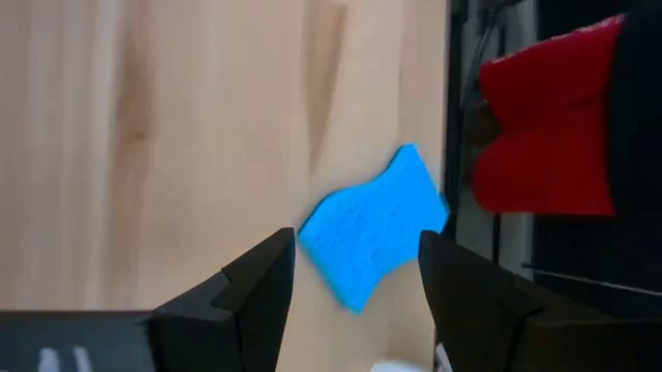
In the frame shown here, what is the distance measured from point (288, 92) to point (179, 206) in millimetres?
88

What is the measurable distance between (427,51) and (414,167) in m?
0.100

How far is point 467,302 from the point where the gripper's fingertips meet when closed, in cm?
3.9

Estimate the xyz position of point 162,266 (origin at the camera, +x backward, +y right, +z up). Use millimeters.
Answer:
(-160, -82, -37)

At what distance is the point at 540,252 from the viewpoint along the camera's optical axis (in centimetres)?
163.5

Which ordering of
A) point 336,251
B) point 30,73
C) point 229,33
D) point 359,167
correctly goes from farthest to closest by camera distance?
point 359,167, point 336,251, point 229,33, point 30,73

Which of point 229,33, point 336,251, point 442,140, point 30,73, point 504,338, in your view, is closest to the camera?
point 504,338

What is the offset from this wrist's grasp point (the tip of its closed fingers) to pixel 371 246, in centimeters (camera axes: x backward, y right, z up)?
(-10.4, 1.4, -1.8)

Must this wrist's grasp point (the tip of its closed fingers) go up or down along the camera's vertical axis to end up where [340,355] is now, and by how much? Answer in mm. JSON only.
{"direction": "down", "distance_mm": 92}

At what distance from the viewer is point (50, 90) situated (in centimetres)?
13.5

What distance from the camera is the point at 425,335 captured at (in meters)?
0.270

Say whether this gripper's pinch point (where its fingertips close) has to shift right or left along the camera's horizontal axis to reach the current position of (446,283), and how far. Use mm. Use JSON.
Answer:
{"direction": "right", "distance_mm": 19}

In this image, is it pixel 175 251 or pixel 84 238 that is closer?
pixel 84 238

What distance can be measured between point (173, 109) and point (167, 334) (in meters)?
0.149

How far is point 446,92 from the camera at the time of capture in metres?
0.278

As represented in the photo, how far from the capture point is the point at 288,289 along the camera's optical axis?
0.092m

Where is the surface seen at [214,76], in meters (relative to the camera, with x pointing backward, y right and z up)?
(-0.173, -0.061, 0.058)

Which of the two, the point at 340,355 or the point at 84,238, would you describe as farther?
the point at 340,355

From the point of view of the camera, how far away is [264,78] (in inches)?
7.39

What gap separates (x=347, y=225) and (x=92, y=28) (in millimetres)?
158

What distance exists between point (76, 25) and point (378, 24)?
0.575ft

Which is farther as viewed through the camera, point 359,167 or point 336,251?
point 359,167

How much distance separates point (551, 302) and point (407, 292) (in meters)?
0.203

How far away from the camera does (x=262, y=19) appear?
0.611 feet

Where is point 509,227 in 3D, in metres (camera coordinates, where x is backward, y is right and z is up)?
(-1.759, 0.931, -0.207)

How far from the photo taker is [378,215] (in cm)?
21.8

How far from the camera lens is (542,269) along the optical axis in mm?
1619
